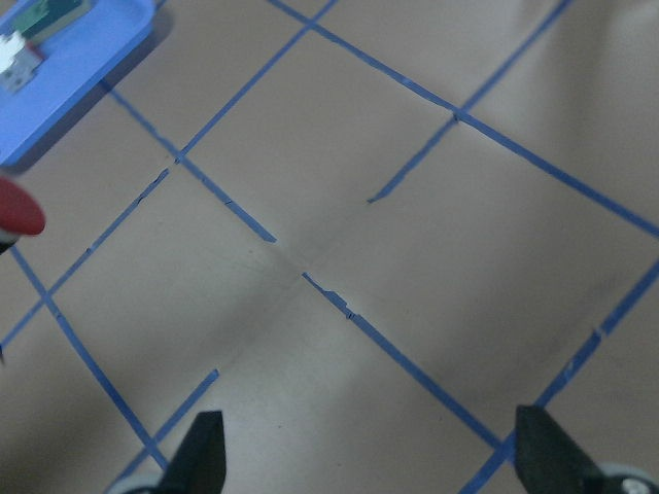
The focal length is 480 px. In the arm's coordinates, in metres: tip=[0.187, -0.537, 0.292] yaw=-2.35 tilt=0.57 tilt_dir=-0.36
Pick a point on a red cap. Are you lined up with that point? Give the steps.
Red cap: pixel (20, 210)
Going straight down, the gripper lands at: (432, 437)
Offset right in the picture ≈ -0.174 m
Offset up in the picture ≈ 0.104 m
Picture right, in the arm's axes = (cos(yaw), sin(yaw)) = (cos(-2.35), sin(-2.35)) = (-0.703, -0.711)
Picture up, in the arm's axes = (-sin(yaw), cos(yaw)) = (0.711, -0.703)
Move = offset right * picture right + offset up * picture up = -0.174 * (-0.703, -0.711) + 0.104 * (0.711, -0.703) = (0.196, 0.051) m
New position = tip + move = (0.187, -0.537) + (0.196, 0.051) = (0.383, -0.486) m
Length of the move = sqrt(0.196^2 + 0.051^2) = 0.203 m
Lined up (within 0.02 m)? 0.203 >= 0.02, so no
